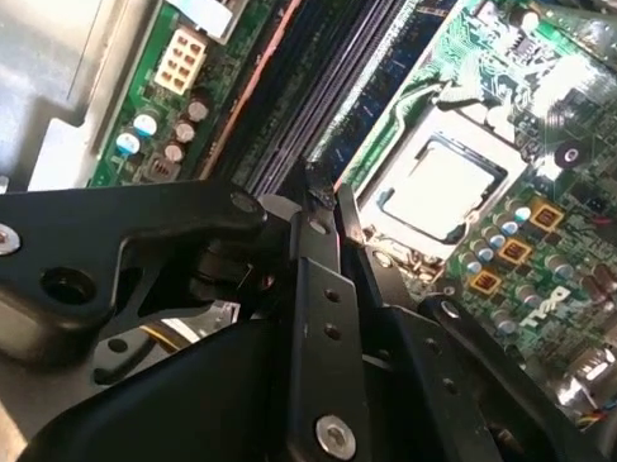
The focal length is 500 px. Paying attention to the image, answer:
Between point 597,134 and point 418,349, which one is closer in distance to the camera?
point 418,349

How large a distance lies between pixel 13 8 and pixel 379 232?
0.519 feet

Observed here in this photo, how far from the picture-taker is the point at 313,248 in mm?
112

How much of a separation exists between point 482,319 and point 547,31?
12.7 centimetres

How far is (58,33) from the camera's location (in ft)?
0.585

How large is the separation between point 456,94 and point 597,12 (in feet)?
0.170

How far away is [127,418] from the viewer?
60mm

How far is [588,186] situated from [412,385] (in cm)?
15.7

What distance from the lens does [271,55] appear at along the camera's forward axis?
161mm

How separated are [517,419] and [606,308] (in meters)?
0.172

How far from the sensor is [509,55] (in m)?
0.172

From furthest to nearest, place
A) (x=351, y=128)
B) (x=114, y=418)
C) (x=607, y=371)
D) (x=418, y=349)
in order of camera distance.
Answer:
(x=607, y=371), (x=351, y=128), (x=418, y=349), (x=114, y=418)

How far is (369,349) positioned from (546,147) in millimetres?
131

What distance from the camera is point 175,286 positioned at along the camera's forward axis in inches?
4.09

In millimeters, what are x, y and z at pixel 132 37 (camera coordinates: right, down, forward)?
(-63, -69, 175)

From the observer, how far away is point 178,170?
182 mm

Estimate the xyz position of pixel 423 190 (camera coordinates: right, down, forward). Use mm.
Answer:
(44, -16, 193)

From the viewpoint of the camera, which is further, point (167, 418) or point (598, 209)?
point (598, 209)

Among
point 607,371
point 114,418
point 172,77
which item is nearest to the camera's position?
point 114,418

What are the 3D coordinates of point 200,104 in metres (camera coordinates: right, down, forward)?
(-0.036, -0.042, 0.165)

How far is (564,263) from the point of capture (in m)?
0.216

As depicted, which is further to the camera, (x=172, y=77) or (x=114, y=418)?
(x=172, y=77)

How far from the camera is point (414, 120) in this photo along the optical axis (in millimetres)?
181
